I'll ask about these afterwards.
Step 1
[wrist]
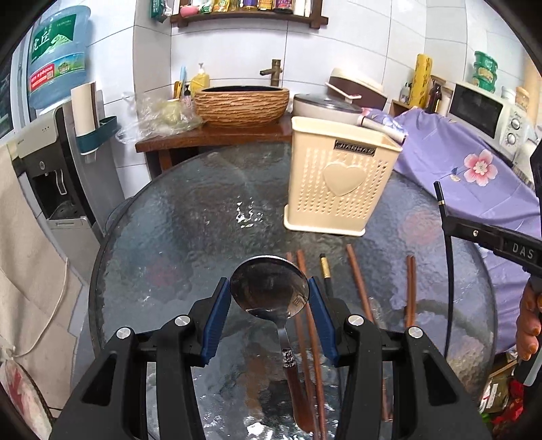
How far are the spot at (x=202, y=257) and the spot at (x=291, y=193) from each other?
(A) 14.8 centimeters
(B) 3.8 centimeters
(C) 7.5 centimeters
A

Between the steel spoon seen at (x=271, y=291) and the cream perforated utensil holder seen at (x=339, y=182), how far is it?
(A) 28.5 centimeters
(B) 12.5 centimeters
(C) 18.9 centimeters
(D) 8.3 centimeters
C

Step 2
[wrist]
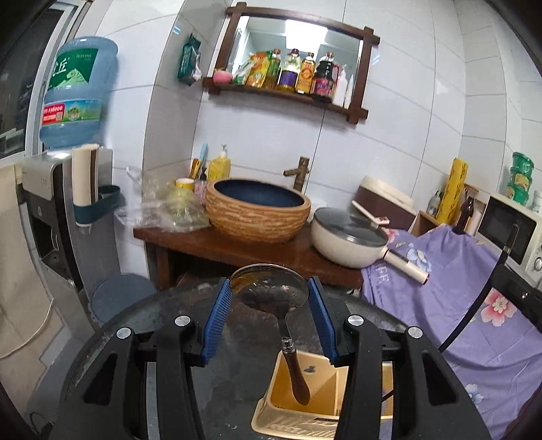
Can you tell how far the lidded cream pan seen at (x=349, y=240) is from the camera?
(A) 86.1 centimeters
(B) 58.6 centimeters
B

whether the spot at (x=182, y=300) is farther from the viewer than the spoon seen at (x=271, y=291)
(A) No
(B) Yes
B

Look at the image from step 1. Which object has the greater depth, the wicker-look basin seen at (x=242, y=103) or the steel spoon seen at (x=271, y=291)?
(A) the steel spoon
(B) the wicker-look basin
B

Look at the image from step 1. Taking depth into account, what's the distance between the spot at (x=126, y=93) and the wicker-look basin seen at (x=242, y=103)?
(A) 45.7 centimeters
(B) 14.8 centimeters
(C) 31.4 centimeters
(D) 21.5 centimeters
A

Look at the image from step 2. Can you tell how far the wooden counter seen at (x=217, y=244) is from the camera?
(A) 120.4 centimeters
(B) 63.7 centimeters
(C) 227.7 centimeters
B

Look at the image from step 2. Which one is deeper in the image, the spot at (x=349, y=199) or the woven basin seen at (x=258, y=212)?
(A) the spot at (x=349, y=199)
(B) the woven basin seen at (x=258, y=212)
A

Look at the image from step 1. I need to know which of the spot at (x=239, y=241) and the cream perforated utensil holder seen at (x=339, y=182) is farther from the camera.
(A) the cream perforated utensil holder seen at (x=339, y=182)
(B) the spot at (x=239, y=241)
B

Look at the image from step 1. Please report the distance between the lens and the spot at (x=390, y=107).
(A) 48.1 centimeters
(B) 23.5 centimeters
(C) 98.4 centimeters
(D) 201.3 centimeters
C

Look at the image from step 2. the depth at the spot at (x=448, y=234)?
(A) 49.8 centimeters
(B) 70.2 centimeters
B

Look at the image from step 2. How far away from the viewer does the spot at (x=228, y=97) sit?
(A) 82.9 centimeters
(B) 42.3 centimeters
A

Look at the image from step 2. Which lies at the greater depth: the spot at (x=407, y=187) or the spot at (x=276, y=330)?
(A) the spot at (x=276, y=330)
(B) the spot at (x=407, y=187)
B

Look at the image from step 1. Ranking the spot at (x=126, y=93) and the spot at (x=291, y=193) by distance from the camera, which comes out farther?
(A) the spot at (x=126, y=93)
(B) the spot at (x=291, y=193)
A

